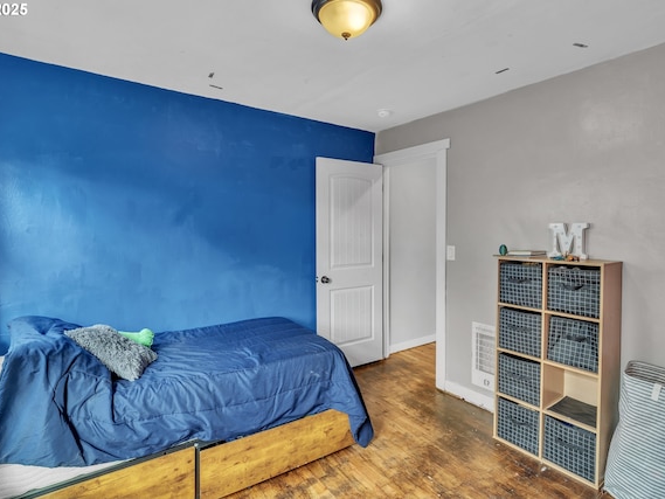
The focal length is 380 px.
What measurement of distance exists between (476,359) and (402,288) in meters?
1.39

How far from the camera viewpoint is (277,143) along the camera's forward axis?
325 cm

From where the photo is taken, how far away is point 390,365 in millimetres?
3810

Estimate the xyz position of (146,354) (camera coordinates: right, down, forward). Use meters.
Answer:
(-1.05, 0.60, 2.18)

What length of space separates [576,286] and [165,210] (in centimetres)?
270

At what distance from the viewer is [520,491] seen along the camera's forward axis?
1964 millimetres

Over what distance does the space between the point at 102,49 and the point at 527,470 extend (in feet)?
11.1

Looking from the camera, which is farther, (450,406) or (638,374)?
(450,406)

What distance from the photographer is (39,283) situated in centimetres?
236

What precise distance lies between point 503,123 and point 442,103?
495 mm

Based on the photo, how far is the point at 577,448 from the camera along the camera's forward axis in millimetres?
2031

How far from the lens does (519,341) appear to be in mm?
2322

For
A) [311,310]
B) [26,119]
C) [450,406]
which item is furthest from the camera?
[311,310]

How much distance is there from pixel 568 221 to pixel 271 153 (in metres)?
2.29

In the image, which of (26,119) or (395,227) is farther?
(395,227)

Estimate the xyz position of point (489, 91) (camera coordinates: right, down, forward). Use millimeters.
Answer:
(1123, -1129, 2649)

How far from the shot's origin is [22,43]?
2107mm

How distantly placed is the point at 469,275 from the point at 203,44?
239cm

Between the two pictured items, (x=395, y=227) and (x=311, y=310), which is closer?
(x=311, y=310)

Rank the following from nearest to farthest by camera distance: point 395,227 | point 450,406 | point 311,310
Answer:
1. point 450,406
2. point 311,310
3. point 395,227

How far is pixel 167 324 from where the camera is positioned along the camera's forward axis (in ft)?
9.18

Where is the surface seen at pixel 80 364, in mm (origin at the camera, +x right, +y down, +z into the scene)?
(-1145, 521, 1766)

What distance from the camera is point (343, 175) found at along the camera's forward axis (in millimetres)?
3542
